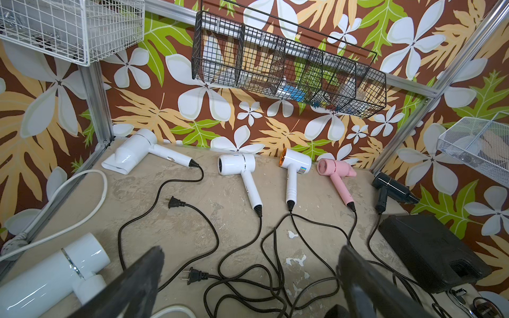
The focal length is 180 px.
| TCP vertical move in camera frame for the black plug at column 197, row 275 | down |
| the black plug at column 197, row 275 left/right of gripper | left |
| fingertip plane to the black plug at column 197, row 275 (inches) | 6.1 |
